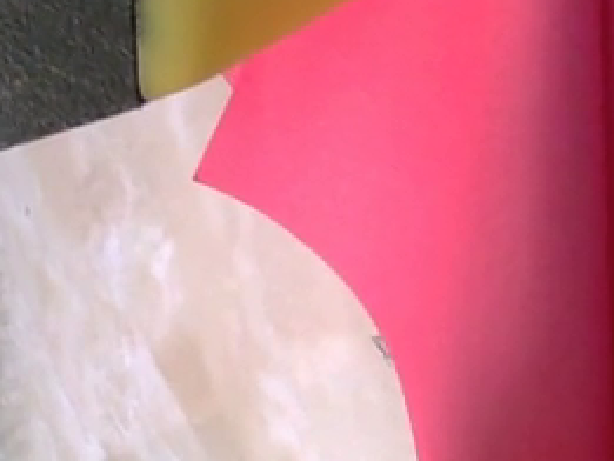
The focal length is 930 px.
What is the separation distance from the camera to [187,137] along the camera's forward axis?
0.169 meters

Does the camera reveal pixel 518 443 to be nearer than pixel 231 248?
Yes

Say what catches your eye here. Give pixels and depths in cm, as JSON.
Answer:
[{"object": "sheet", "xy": [532, 184], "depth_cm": 9.2}]

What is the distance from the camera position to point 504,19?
0.090m

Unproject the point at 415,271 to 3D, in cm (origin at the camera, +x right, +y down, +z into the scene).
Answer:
(1.3, 0.5, 11.3)

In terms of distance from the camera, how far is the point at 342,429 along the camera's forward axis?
14.0cm

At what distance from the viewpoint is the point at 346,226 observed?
0.411 ft

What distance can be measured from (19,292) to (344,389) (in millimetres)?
184

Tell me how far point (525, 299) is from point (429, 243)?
17 mm

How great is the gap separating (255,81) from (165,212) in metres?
0.052

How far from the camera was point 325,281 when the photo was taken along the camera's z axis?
0.136m

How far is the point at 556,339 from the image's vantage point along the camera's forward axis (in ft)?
0.308

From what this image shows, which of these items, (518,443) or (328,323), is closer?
(518,443)

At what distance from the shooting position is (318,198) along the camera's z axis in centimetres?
13.0

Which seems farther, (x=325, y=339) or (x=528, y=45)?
(x=325, y=339)

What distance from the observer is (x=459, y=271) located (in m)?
0.105

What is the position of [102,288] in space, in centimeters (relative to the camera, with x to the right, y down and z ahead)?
(-4.9, 1.4, 22.5)
